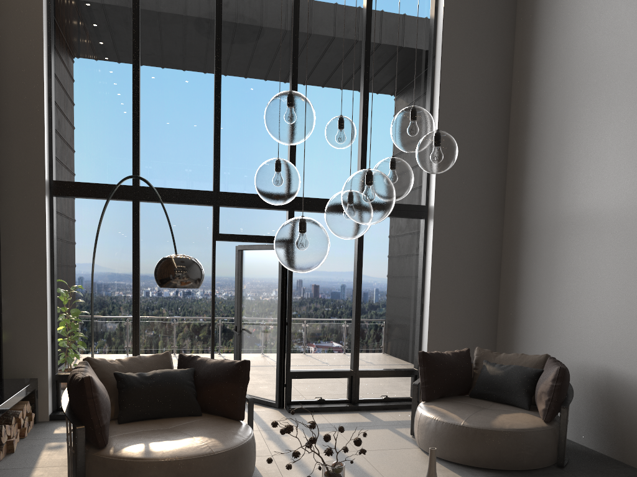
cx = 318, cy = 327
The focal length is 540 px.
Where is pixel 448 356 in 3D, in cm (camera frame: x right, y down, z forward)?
(134, 31, 560)

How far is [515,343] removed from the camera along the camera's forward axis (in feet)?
21.5

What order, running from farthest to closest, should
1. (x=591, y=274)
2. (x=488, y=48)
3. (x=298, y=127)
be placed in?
(x=488, y=48) → (x=591, y=274) → (x=298, y=127)

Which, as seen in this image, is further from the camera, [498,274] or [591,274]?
[498,274]

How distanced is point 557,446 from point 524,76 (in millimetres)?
4357

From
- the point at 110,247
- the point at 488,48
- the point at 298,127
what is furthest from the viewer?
the point at 488,48

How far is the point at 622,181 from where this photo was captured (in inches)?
196

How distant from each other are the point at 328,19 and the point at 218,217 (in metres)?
2.65

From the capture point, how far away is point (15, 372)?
18.4 ft

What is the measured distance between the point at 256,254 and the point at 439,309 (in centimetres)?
236

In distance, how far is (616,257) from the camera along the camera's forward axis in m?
5.04

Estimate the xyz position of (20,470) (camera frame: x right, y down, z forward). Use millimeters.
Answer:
(-2353, 1134, 4295)

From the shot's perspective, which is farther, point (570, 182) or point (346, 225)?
point (570, 182)

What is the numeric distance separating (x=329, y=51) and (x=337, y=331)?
330 centimetres

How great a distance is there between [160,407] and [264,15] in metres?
4.55

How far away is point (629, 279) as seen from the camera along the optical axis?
4.89 metres

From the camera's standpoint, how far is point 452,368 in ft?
18.1

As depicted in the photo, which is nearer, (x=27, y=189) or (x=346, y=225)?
(x=346, y=225)

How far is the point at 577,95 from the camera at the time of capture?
5.55 metres

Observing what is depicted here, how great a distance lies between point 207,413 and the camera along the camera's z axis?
466 centimetres

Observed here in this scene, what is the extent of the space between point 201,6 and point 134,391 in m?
4.36

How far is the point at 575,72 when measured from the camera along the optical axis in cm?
558

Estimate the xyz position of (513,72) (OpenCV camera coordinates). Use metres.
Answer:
(2.37, -3.10, 6.63)
